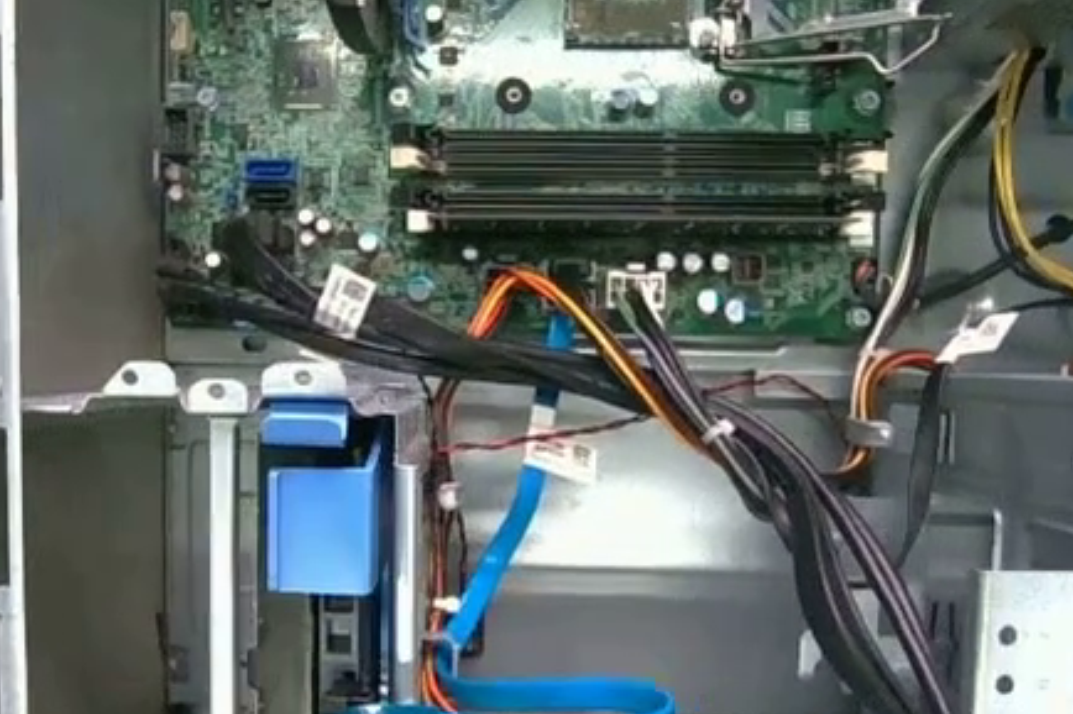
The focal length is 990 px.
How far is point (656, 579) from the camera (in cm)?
36.1
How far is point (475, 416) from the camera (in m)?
0.309
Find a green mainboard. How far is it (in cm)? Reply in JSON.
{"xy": [263, 70], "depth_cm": 33.7}
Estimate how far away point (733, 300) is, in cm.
32.7
